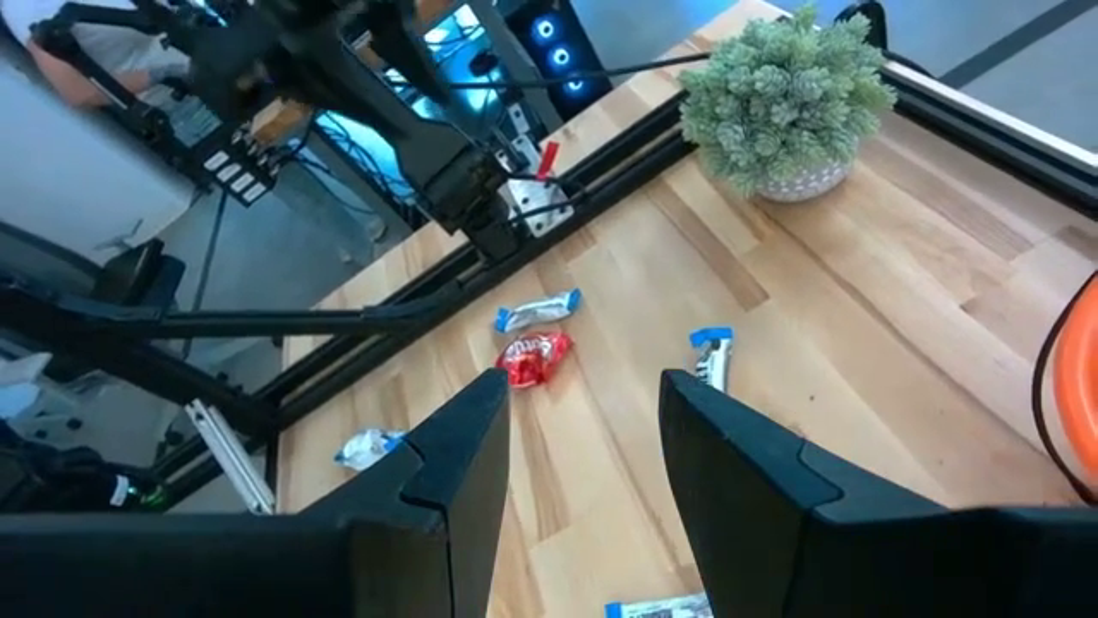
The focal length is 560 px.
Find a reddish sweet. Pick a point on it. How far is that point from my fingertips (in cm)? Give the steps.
Where the fingertips would meet: pixel (600, 401), depth: about 10.9 cm
Reddish sweet: pixel (532, 354), depth: about 51.0 cm
Ahead = object depth - fingertip depth = 51.0 - 10.9 = 40.1 cm
Right of the fingertips: about -2.3 cm
Down from the fingertips: about 2.6 cm
Distance = sqrt(ahead^2 + right^2 + down^2) = sqrt(40.1^2 + (-2.3)^2 + 2.6^2) = 40.2 cm
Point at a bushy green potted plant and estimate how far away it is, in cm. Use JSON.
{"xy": [786, 93], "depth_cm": 39.5}
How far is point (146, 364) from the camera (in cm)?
54.7
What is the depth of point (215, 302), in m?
2.72
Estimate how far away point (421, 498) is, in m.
0.06
